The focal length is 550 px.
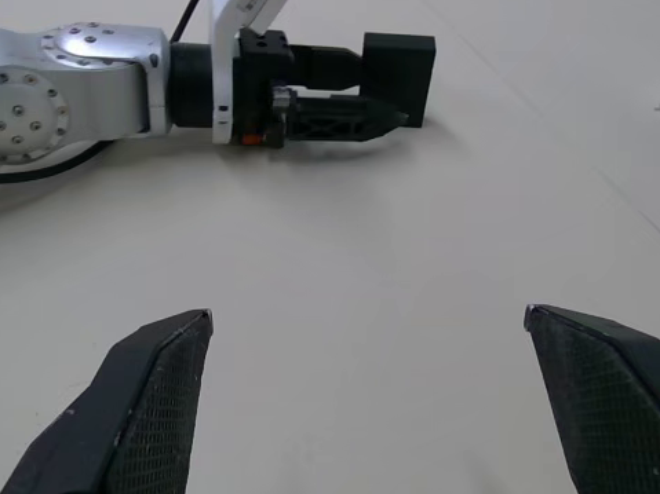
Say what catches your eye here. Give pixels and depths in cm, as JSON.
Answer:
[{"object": "box", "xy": [398, 73], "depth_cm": 34.0}]

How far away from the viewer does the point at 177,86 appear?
1.002 ft

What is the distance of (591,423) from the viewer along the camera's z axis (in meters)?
0.080

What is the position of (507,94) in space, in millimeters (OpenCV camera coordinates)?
(130, -111, 406)

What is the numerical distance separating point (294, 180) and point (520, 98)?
0.191 meters

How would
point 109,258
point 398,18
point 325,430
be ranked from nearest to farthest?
1. point 325,430
2. point 109,258
3. point 398,18

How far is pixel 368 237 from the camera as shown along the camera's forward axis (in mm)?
293

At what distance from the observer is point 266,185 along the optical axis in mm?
318

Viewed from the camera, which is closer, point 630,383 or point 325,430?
point 630,383

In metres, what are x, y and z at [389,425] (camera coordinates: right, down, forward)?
(0.024, 0.072, 0.215)

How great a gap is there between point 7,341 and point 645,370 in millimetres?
247

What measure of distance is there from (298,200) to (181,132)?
0.096 m

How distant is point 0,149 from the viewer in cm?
27.8

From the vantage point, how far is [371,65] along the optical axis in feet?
1.104

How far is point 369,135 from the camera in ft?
1.081

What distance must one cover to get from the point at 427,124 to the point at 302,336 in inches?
7.51

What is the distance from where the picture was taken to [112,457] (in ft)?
0.192

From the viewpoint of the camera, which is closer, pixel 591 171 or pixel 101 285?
pixel 101 285
